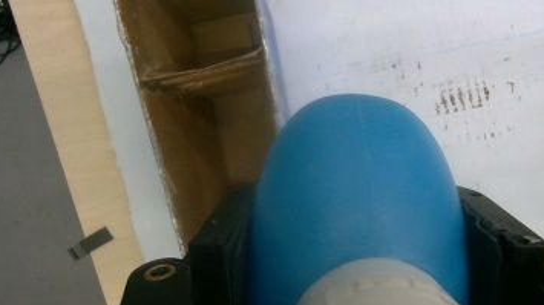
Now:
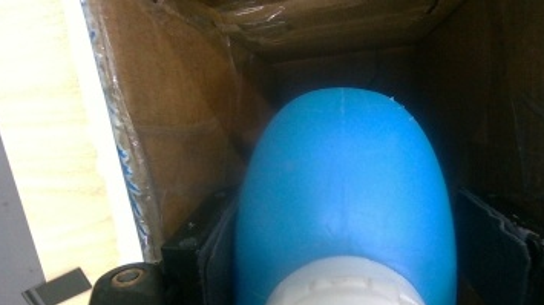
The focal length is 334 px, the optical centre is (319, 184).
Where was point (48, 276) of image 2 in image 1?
[87, 234]
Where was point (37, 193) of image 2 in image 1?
[80, 183]
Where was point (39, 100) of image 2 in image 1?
[80, 127]
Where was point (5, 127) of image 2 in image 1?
[60, 145]
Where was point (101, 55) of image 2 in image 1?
[143, 110]
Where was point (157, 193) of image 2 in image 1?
[159, 146]
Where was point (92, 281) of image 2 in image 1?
[115, 234]
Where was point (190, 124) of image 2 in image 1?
[167, 128]
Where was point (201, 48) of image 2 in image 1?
[170, 101]
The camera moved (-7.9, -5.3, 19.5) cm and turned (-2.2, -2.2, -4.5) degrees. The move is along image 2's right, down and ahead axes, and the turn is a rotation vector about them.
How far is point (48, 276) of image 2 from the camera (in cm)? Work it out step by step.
Same point in image 1: (87, 234)
Lens distortion: small
With the camera's turn undone = (87, 234) rotated by (2.2, 2.2, 4.5) degrees = (104, 203)
Parallax in y = 203 − 276 = -73 px
Pixels from centre = 203 − 184 = 19 px
Depth = (focal length × move down − pixels from centre × move ahead) / parallax = (334 × (-5.3) − 19 × 19.5) / (-73) = (-1770.2 − 370.5) / (-73) = -2140.7 / (-73) = 29.3 cm
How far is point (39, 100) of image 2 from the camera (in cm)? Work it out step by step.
Same point in image 1: (80, 127)
Lens distortion: small
With the camera's turn undone = (80, 127) rotated by (2.2, 2.2, 4.5) degrees = (103, 98)
Parallax in x = 103 − 39 = 64 px
Pixels from centre = 103 − 319 = -216 px
Depth = (focal length × move right − pixels from centre × move ahead) / parallax = (334 × (-7.9) − (-216) × 19.5) / 64 = (-2638.6 − (-4212)) / 64 = 1573.4 / 64 = 24.6 cm
